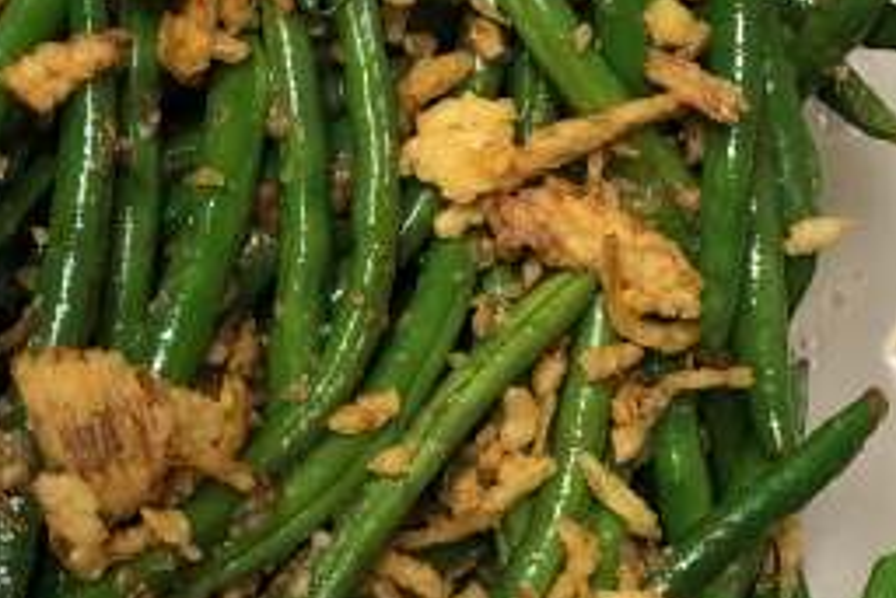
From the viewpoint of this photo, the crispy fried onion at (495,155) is 32cm away.
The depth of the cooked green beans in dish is 33cm.
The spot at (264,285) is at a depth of 33cm.
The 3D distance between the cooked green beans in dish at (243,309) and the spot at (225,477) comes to 3cm.
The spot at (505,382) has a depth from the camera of 32cm.
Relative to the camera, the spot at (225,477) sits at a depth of 31cm.
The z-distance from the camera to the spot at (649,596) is 32cm.
